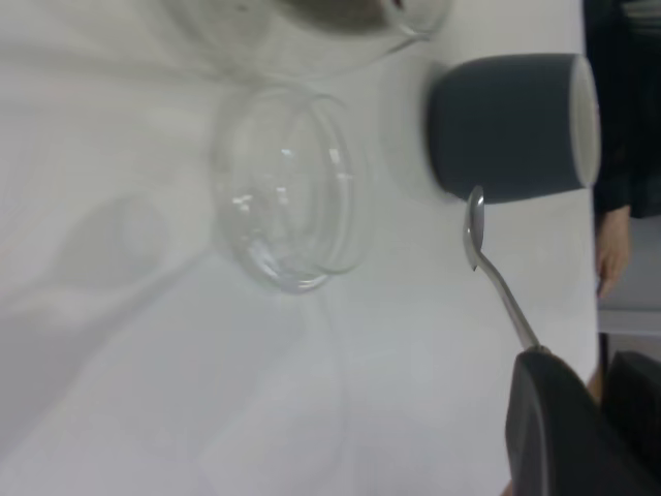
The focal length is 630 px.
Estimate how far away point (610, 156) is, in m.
1.171
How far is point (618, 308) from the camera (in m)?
1.734
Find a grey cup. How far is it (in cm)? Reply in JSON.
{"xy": [512, 119], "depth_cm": 36.6}
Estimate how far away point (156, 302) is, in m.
0.214
